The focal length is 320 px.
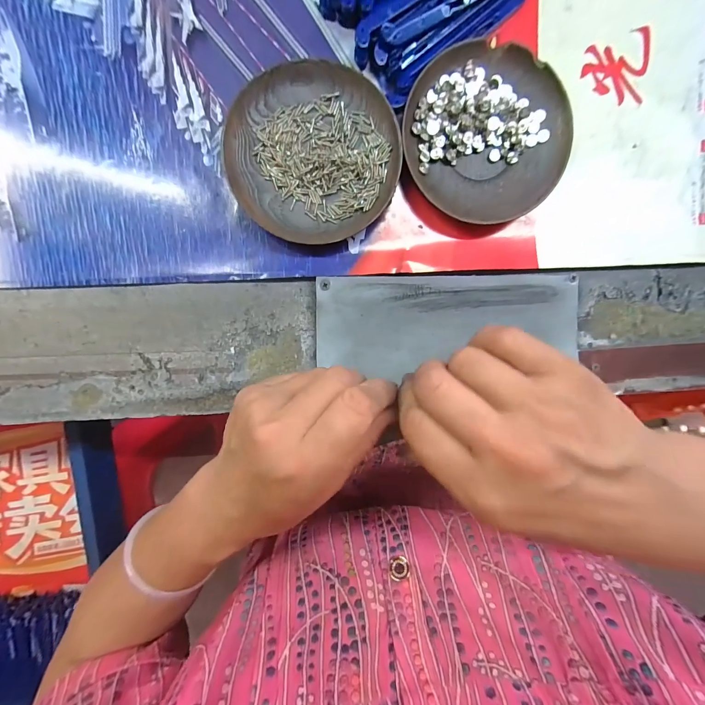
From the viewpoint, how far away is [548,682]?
0.546 ft

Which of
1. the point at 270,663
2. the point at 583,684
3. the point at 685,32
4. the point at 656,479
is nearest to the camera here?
the point at 656,479

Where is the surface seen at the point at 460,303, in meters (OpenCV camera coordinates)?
(0.081, -0.036, 0.241)

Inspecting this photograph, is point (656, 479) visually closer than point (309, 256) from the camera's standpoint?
Yes

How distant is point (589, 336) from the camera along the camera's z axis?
0.834ft

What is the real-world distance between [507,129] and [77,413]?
377 mm

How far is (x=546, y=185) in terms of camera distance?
0.23m

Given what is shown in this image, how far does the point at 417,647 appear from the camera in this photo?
0.639ft

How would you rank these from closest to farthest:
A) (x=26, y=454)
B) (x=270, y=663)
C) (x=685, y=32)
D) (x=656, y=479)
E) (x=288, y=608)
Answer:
(x=656, y=479)
(x=270, y=663)
(x=288, y=608)
(x=685, y=32)
(x=26, y=454)

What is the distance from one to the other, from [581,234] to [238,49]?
0.28m

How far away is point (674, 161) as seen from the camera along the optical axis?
242mm

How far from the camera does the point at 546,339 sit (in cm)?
24.1

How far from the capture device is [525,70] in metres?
0.22

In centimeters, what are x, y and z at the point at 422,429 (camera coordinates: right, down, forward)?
(3.1, 3.5, 14.6)

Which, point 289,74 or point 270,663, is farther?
point 289,74

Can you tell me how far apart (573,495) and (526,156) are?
0.23m

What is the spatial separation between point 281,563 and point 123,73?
36.2cm

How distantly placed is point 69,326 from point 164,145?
149 millimetres

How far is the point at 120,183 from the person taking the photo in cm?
22.8

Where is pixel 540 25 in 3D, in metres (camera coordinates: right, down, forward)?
(0.134, -0.233, 0.230)

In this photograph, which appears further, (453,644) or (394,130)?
(394,130)

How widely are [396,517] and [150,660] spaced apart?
190mm

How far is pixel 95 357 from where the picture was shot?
244 millimetres
